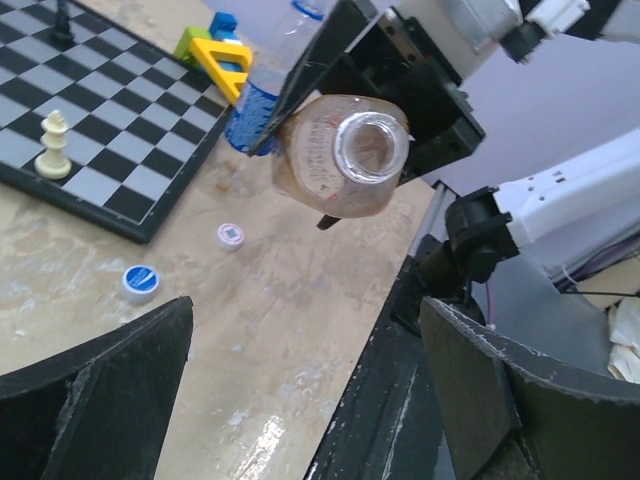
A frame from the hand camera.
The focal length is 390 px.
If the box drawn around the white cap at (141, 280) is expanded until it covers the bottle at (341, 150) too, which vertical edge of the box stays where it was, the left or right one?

left

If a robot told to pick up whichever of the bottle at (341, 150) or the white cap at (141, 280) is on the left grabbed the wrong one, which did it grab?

the bottle

